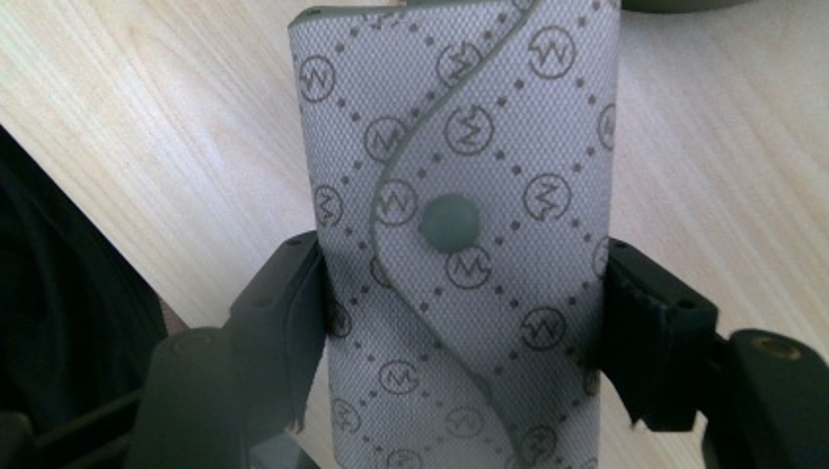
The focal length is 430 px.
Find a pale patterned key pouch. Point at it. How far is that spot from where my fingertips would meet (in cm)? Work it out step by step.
Where the fingertips would meet: at (447, 258), depth ≈ 11.2 cm
Pale patterned key pouch: at (456, 92), depth ≈ 6.7 cm
Ahead = object depth - fingertip depth = 6.7 - 11.2 = -4.5 cm
Right of the fingertips ≈ -0.2 cm
Down from the fingertips ≈ -2.9 cm
Straight-line distance = √(ahead² + right² + down²) = √((-4.5)² + (-0.2)² + (-2.9)²) = 5.4 cm
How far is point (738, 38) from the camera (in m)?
0.129
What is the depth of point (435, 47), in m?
0.067
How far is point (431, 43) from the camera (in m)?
0.067
